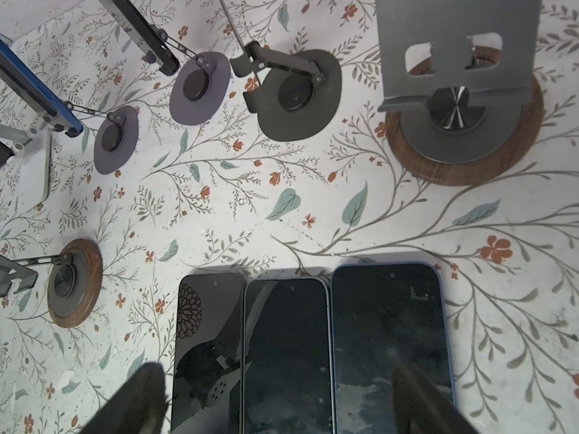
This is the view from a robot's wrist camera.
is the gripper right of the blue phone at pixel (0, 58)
yes
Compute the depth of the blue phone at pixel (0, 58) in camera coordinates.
~291mm
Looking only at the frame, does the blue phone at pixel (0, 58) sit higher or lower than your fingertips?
higher
